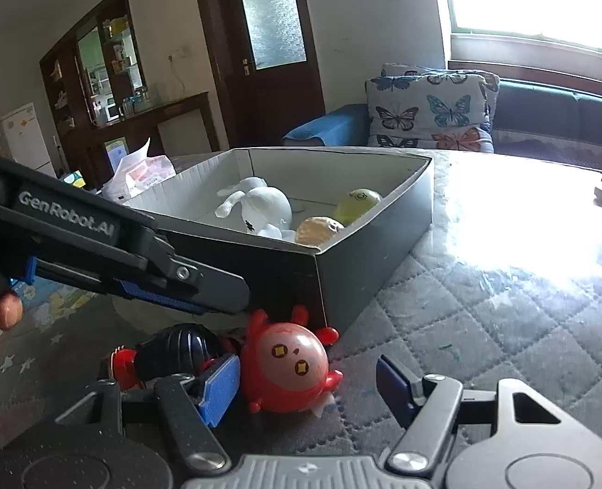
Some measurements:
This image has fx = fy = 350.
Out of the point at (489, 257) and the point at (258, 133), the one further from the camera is the point at (258, 133).
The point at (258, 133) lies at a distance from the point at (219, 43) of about 0.80 m.
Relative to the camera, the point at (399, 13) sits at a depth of 1.56 m.
